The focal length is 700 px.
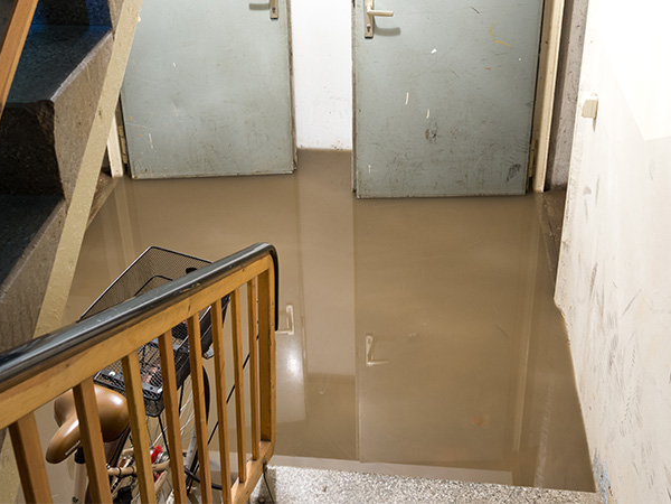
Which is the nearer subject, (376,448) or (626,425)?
(626,425)

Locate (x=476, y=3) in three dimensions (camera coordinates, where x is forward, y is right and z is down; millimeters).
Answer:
(3840, 777, -1361)

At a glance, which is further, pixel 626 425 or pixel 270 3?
pixel 270 3

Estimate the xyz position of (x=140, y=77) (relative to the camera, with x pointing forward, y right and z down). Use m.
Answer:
(4.26, -1.18, -1.05)

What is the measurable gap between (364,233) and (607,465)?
2.02m

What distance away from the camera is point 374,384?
2781mm

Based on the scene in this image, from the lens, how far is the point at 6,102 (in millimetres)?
1238

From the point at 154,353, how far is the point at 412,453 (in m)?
1.07

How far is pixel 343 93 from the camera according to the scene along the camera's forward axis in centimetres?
483

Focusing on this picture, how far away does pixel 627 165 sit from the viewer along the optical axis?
2063 mm

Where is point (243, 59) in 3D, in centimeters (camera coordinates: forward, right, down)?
(426, -56, -116)

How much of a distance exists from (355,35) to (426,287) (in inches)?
59.4

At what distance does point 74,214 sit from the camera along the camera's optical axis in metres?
1.40

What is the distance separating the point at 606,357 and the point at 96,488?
1719 mm

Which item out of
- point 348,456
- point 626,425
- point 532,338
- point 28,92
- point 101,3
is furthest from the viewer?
point 532,338

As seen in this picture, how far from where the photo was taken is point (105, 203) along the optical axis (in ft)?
13.7

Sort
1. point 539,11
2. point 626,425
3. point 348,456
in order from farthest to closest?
point 539,11
point 348,456
point 626,425

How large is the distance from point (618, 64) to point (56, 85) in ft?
5.65

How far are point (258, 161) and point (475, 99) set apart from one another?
1420 mm

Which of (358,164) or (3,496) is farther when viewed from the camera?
(358,164)

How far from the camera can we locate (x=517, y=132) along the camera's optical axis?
4.15 meters

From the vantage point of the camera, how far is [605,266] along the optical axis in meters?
2.31

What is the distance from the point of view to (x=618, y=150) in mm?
2183
